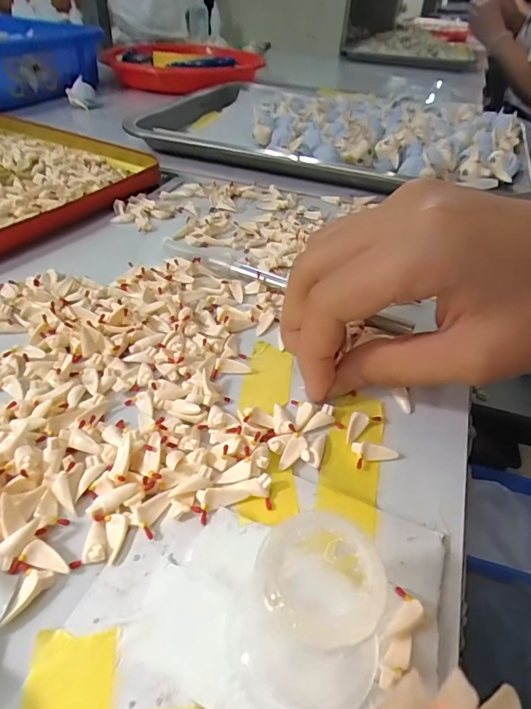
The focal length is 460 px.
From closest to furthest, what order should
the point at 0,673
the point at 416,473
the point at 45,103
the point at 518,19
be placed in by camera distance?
the point at 0,673 < the point at 416,473 < the point at 45,103 < the point at 518,19

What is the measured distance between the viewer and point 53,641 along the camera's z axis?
115 mm

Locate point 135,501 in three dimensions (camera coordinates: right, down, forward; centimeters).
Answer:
(-4.1, 4.6, 14.4)

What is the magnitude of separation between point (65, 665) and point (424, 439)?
135 millimetres

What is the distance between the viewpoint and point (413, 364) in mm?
161

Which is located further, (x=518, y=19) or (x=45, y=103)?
(x=518, y=19)

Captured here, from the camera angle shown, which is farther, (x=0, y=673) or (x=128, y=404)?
(x=128, y=404)

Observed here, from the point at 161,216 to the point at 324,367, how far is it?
0.643ft

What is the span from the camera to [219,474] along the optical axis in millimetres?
155

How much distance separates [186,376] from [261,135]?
30.6 centimetres

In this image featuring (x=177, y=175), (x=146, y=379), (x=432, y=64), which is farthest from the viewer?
(x=432, y=64)

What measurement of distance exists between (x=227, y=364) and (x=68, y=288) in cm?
9.7

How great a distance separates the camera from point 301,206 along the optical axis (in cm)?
33.2

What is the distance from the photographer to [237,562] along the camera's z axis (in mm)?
130

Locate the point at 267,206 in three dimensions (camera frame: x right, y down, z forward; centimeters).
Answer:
(0.2, -10.7, 33.2)

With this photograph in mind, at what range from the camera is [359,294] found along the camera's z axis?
0.475 feet

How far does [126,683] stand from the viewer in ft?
0.35

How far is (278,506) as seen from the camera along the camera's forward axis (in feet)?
0.48

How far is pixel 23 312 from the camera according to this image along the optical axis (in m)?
0.22

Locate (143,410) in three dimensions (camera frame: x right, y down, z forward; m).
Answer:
(-0.047, 0.022, 0.176)

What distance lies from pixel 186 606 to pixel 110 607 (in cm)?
2.1

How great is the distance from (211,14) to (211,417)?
101.9 centimetres

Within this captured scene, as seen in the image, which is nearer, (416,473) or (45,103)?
(416,473)
